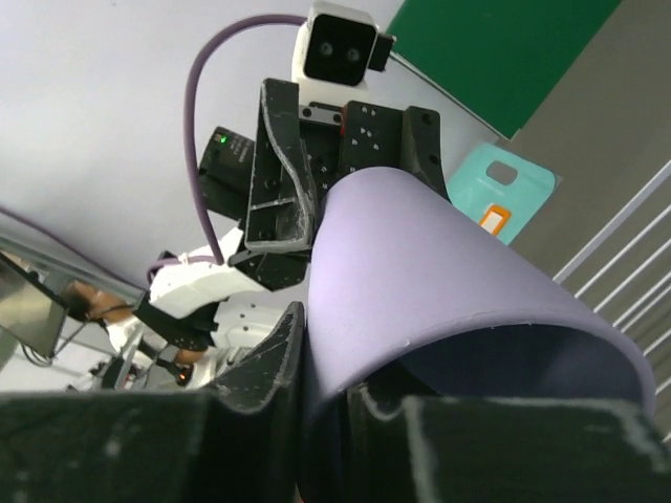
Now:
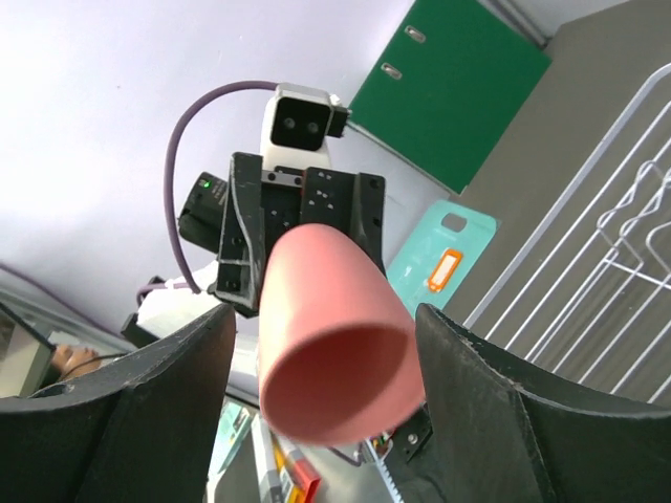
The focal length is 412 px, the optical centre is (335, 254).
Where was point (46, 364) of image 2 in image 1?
[59, 321]
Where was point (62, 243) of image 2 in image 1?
[67, 188]
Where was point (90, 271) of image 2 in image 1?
[100, 219]
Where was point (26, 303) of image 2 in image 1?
[36, 251]
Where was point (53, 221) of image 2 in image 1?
[55, 164]
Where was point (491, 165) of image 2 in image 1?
[552, 105]
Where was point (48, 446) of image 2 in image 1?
on the gripper
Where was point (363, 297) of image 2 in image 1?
moved
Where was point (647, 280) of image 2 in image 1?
out of view
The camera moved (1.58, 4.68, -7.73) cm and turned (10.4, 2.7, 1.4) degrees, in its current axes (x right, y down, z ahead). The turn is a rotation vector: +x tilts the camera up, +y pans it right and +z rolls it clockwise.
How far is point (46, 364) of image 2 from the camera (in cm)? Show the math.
Same point in image 1: (59, 321)
Lens distortion: small
Corrected for the turn = (59, 321) rotated by (-10.4, -2.7, -1.4) degrees = (18, 413)
Disparity in y = 413 - 364 = 49 px
Pixels from centre = 413 - 254 = 159 px
Depth = (focal length × move down - pixels from centre × move ahead) / disparity = (412 × 4.68 - 159 × (-7.73)) / 49 = (1928.16 - (-1229.07)) / 49 = 3157.23 / 49 = 64.4 cm
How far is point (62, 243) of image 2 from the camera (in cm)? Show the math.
Same point in image 1: (67, 188)
Lens distortion: small
Corrected for the turn = (67, 188) rotated by (-10.4, -2.7, -1.4) degrees = (41, 269)
Disparity in y = 269 - 243 = 26 px
Pixels from centre = 269 - 254 = 15 px
Depth = (focal length × move down - pixels from centre × move ahead) / disparity = (412 × 4.68 - 15 × (-7.73)) / 26 = (1928.16 - (-115.95)) / 26 = 2044.11 / 26 = 78.6 cm
